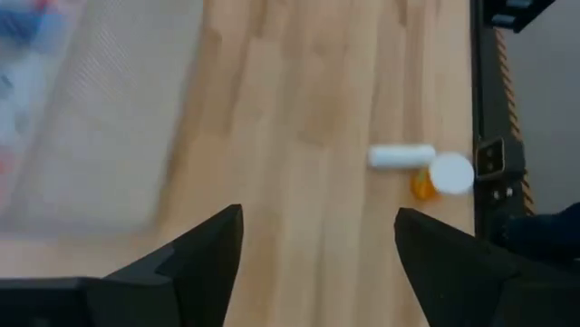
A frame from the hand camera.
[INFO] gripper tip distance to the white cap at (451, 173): 9.6 inches
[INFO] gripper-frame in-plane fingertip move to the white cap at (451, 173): 6.0 inches to the right; 2.1 inches down
